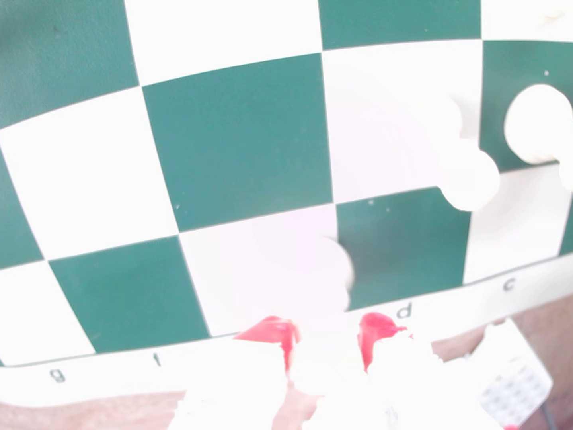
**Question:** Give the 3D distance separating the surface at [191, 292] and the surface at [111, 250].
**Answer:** around 24 mm

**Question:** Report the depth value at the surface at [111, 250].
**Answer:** around 111 mm

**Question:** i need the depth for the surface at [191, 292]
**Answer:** around 122 mm

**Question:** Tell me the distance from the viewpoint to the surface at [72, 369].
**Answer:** around 132 mm

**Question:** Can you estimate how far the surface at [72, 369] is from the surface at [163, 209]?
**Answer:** around 68 mm

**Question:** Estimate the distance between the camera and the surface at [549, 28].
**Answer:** around 96 mm

